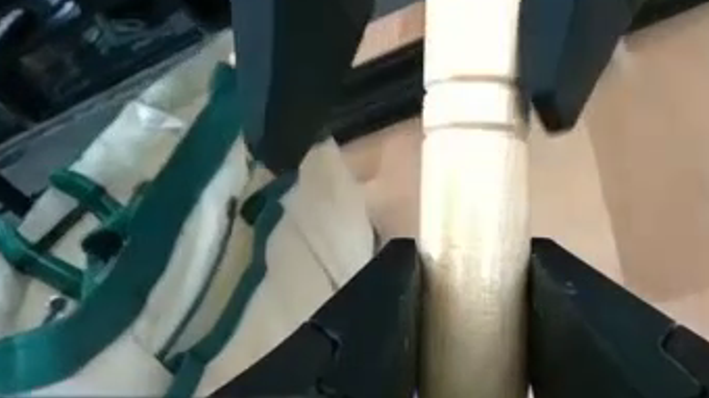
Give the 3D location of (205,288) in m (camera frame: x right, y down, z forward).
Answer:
(-0.056, 0.033, 0.264)

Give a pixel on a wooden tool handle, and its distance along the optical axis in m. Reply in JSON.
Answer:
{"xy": [476, 188], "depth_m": 0.102}

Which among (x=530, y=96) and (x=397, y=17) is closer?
(x=530, y=96)

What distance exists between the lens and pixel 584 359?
0.077 meters

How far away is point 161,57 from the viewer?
3589 millimetres

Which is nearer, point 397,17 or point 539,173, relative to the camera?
point 539,173

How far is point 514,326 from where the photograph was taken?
10.0 centimetres

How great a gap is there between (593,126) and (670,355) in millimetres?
343

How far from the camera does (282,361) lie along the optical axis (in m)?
0.068

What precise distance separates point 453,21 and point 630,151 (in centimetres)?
28.3

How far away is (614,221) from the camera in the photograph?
33.2cm

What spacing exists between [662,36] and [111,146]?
332mm

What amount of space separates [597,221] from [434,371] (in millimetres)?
263

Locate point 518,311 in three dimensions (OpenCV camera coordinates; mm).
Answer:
(24, 17, 100)

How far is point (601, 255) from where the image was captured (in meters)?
0.323

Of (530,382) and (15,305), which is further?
(15,305)

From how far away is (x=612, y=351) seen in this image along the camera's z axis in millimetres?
70

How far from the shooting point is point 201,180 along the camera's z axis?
0.285 meters
